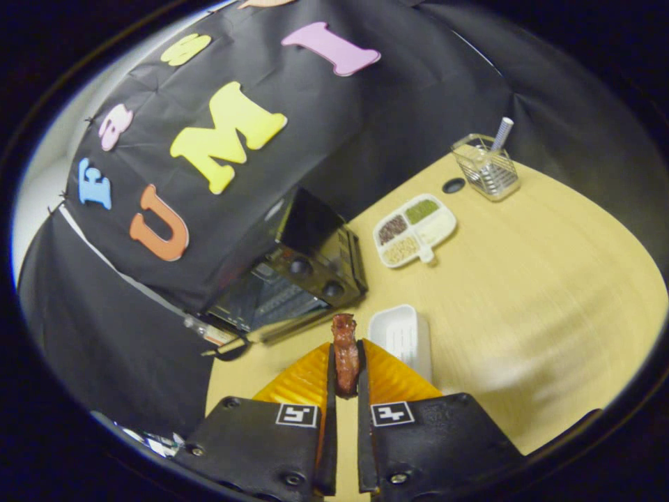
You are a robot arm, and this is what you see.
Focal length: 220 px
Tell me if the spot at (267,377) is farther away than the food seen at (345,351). Yes
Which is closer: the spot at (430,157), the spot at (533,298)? The spot at (533,298)
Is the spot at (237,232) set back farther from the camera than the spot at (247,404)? Yes
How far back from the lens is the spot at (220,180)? 63.3 cm
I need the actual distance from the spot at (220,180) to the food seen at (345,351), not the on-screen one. 72.5 cm
